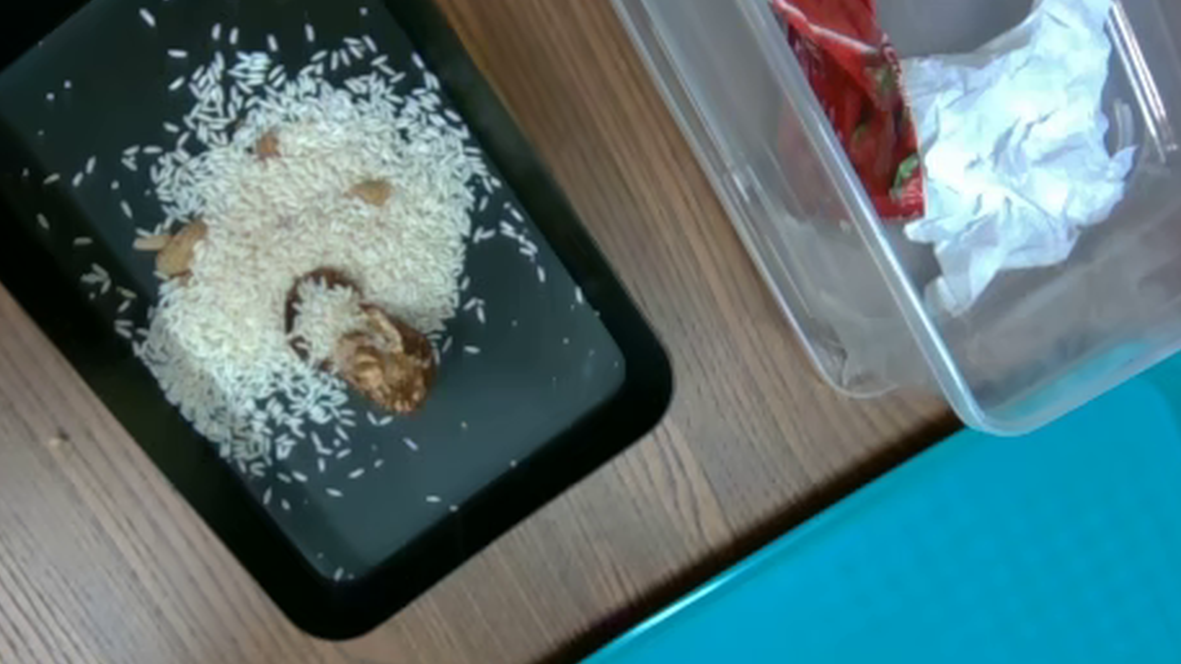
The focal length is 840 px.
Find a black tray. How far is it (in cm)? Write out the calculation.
Position in the image: (549, 401)
Opposite edges: (93, 386), (472, 66)
Size in the image = sqrt((472 - 93)^2 + (386 - 66)^2) = 496 px
Real size: about 19.9 cm
Depth = focal length * real size / size in the image = 840 * 19.9 / 496 = 33.7 cm
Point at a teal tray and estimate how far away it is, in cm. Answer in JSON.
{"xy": [1042, 592], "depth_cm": 40.6}
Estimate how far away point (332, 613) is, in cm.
37.4
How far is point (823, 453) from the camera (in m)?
0.383
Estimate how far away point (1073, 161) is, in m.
0.334
